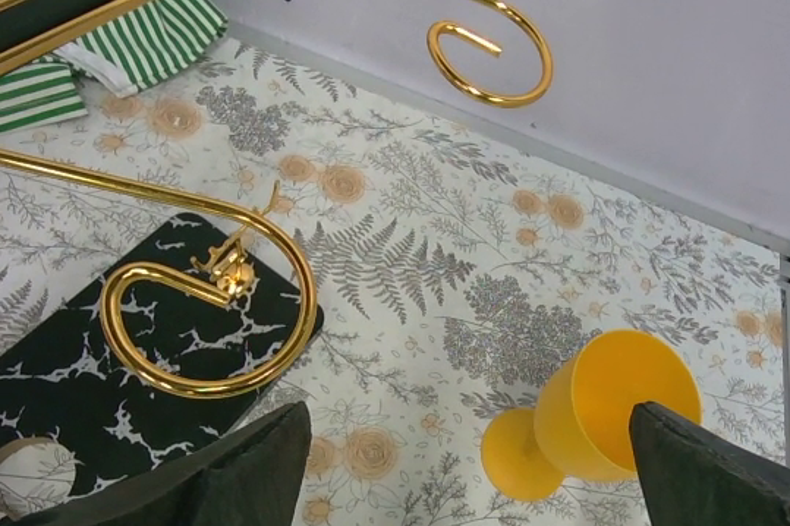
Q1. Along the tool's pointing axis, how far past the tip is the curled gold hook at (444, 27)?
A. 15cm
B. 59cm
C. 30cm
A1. A.

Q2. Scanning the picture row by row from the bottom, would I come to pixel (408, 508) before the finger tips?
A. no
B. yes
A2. B.

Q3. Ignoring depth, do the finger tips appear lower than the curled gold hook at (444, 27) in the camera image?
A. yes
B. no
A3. A.

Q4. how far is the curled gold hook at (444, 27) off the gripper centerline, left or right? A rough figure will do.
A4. Left by 1cm

